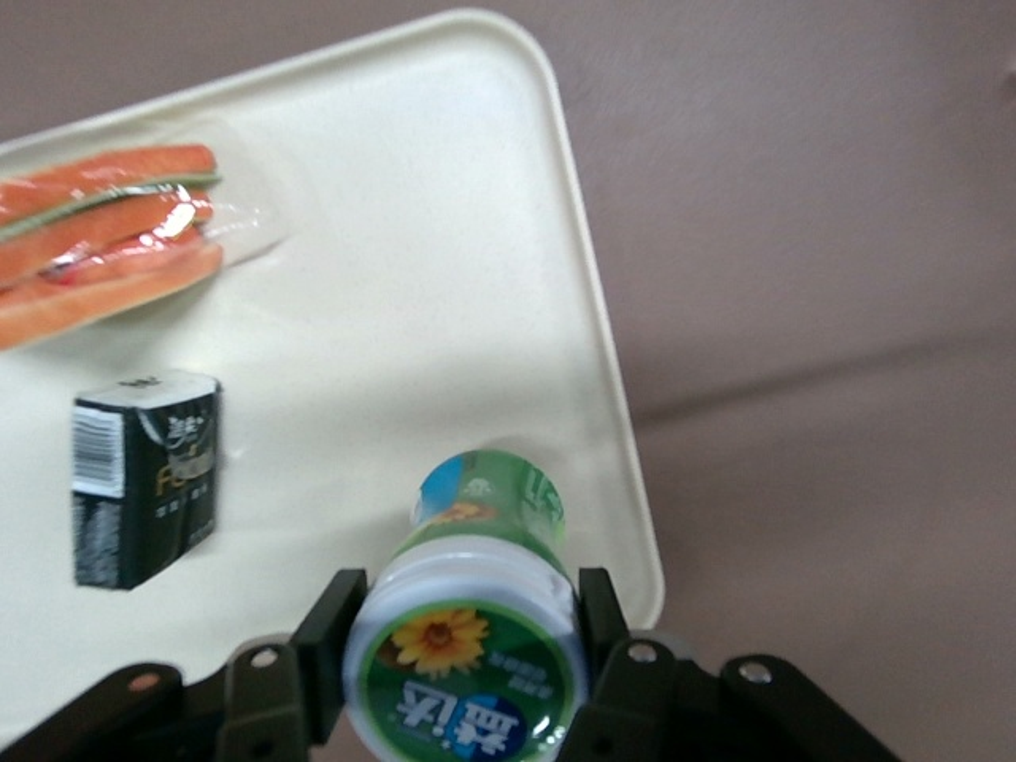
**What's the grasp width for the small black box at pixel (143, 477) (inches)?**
2.2

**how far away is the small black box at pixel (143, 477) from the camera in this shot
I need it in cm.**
22.4

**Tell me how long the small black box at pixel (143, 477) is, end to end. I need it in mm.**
80

